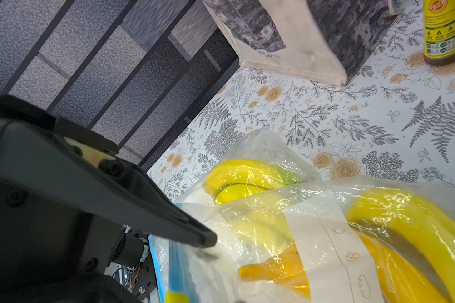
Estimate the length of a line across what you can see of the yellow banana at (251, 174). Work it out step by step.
Physical size ~ 12.7 cm
Edges: (205, 181), (284, 169)
Apparent size = sqrt((284 - 205)**2 + (181 - 169)**2) = 80 px
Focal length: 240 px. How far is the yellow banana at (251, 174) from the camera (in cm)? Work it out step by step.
Distance = focal length * physical size / apparent size = 240 * 12.7 / 80 = 38.1 cm
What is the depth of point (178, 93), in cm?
72.1
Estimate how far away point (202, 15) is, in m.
0.64
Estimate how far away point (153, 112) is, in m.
0.72
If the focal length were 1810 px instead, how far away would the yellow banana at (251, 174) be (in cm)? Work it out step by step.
Distance = focal length * physical size / apparent size = 1810 * 12.7 / 80 = 287.3 cm
